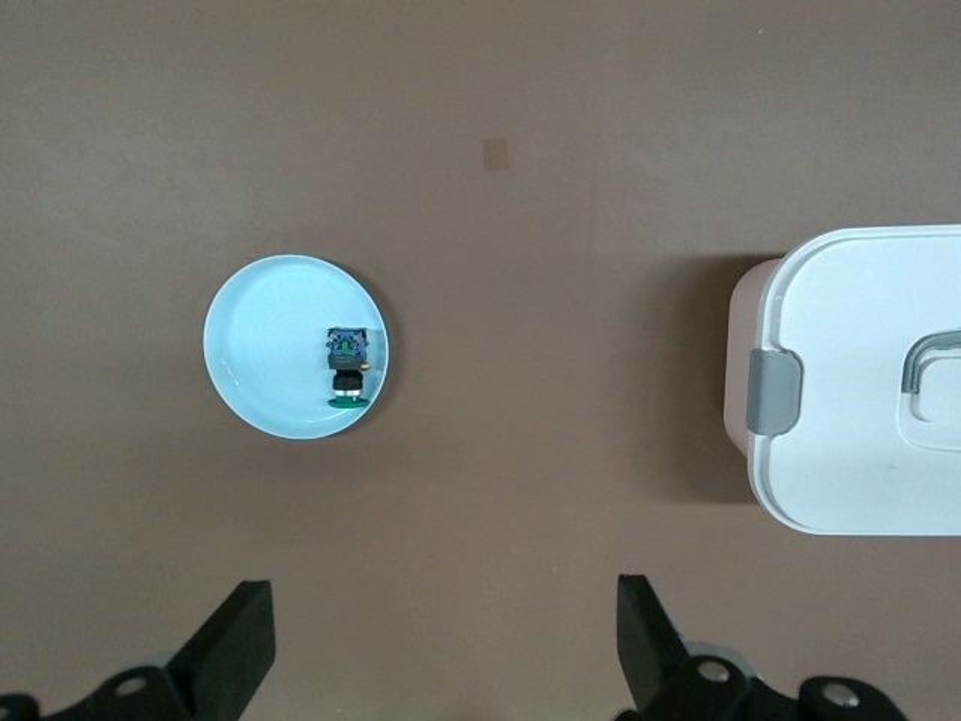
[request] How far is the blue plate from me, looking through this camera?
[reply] Approx. 58.7 centimetres
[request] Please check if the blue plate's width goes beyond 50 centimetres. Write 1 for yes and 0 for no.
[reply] 0
